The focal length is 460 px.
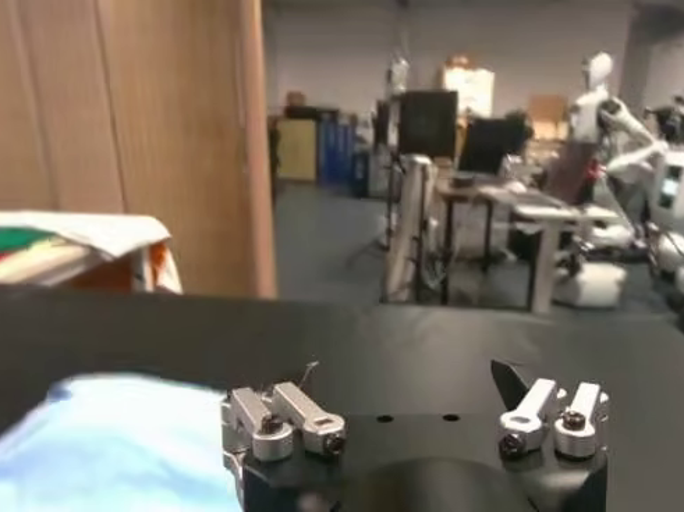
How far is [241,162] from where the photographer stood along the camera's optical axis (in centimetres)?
211.4

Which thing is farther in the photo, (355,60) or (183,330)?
(355,60)

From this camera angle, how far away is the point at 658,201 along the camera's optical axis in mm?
1687

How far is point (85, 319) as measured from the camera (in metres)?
0.710

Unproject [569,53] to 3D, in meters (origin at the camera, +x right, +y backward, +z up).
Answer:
(3.387, -6.544, 3.023)

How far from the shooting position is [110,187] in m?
2.003

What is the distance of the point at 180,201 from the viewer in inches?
81.10

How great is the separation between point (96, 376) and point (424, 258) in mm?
2077

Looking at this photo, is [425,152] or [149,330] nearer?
[149,330]

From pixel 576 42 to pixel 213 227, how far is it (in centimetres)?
664.8

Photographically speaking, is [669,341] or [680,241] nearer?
[669,341]

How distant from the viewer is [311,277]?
11.278ft

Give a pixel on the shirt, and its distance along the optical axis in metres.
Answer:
(91,440), 0.371 metres

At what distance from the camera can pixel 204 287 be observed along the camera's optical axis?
220.4 cm

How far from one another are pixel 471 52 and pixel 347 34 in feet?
6.208

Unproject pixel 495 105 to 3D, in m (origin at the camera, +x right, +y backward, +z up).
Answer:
(2.396, -6.972, 2.355)

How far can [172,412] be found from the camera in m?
0.412

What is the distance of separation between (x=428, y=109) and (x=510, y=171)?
1.100 meters
